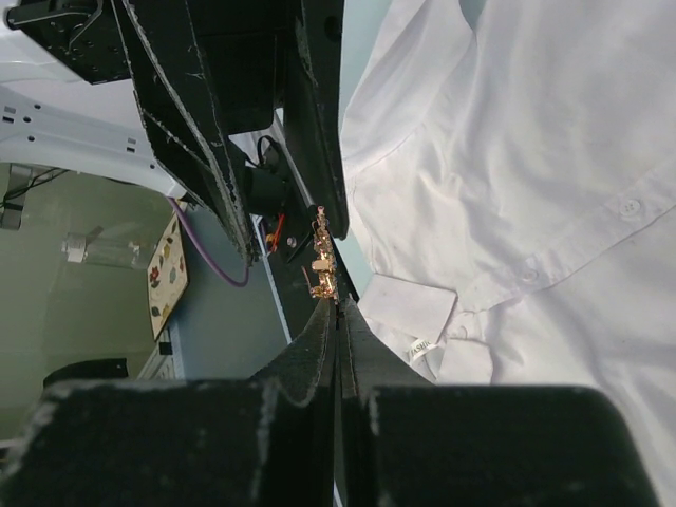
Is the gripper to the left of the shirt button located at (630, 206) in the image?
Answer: Yes
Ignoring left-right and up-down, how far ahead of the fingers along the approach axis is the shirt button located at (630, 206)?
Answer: 109 mm
